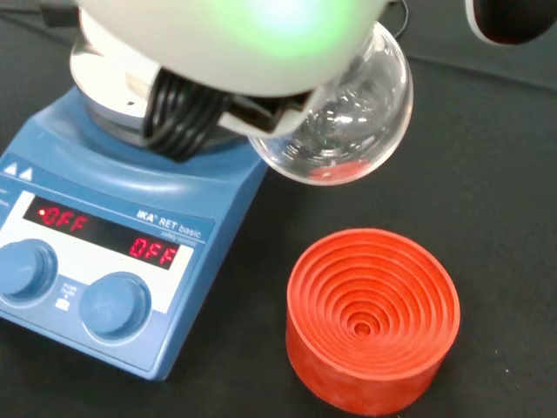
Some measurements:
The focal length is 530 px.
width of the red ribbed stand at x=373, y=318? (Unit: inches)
roughly 3.6in
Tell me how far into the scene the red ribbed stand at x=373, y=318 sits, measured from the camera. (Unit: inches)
I'd estimate 13.1in.
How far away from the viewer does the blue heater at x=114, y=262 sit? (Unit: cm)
Looks like 31.5cm.
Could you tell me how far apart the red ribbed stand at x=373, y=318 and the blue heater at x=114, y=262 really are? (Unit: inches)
It comes to 6.4in.
